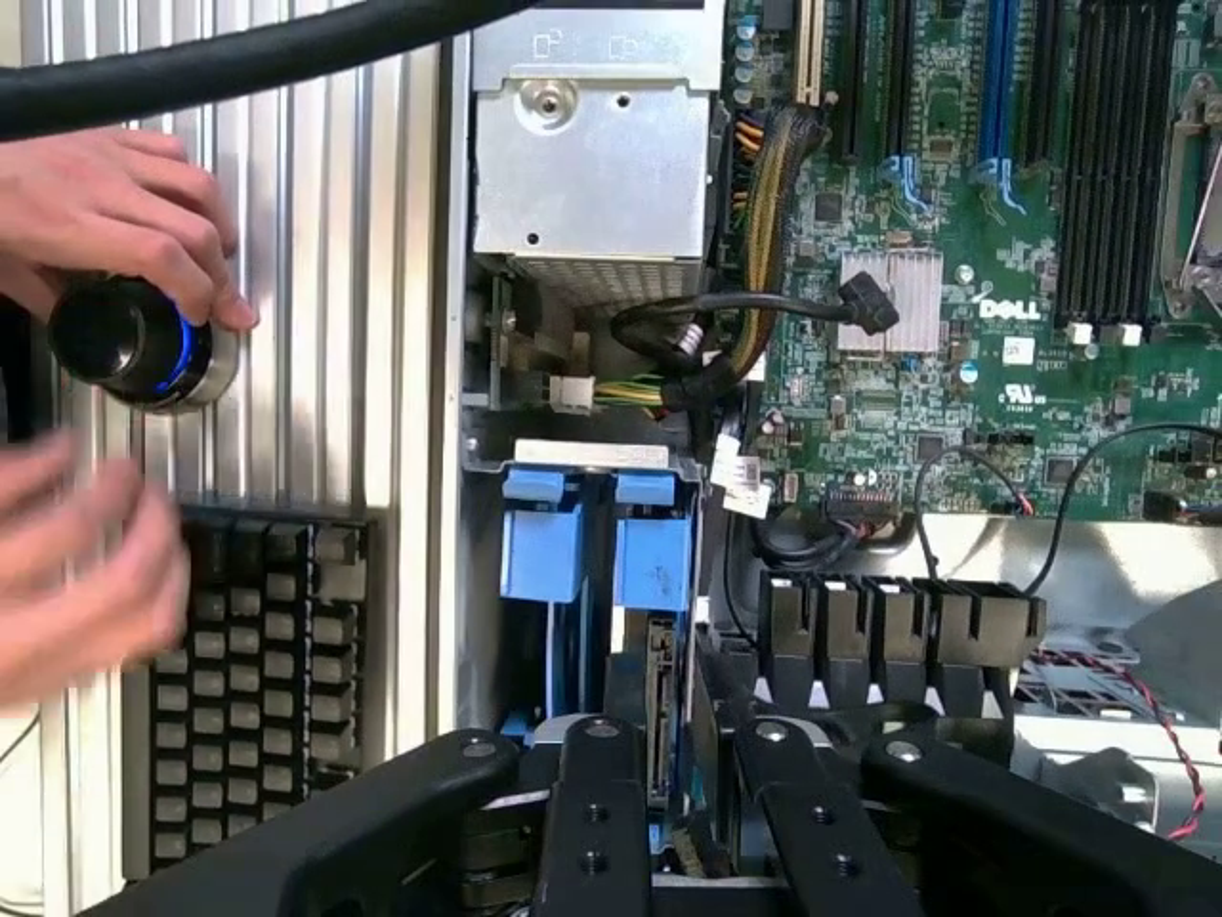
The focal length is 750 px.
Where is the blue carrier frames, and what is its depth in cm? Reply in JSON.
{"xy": [573, 554], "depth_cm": 22.0}
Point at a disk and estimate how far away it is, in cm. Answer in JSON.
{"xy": [665, 698], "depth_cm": 22.4}
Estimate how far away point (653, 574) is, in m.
0.217
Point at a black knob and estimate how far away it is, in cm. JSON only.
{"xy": [119, 341], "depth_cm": 33.7}
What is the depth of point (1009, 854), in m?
0.087
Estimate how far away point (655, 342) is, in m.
0.329
